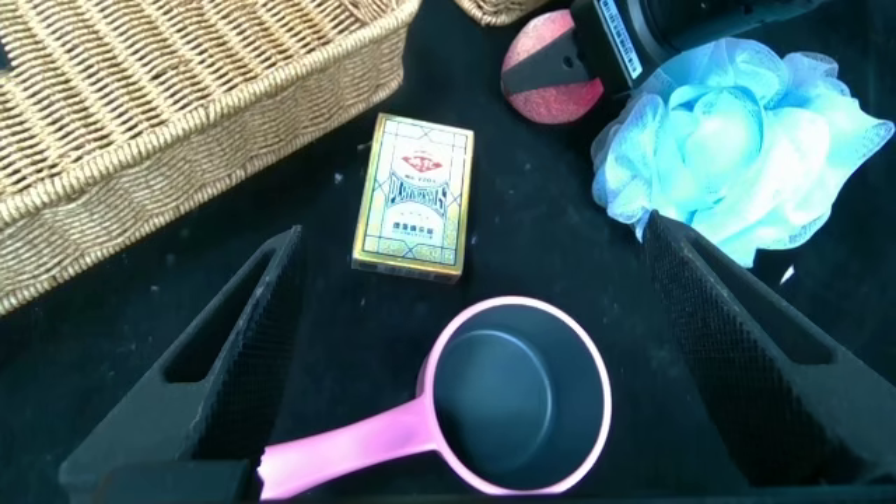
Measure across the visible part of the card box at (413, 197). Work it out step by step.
Actual span ≈ 6.1 cm
Edge pixels: (363, 189), (468, 207)
Span in pixels = √((468 − 363)² + (207 − 189)²) = 107 px
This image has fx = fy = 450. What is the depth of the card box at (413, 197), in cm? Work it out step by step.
Distance from the camera = focal length × actual span ÷ span in pixels = 450 × 6.1 ÷ 107 = 25.7 cm
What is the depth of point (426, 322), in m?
0.254
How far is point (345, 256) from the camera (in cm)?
25.9
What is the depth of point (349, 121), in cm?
29.0
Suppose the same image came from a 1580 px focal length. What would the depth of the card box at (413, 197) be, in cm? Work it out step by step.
Distance from the camera = focal length × actual span ÷ span in pixels = 1580 × 6.1 ÷ 107 = 90.1 cm
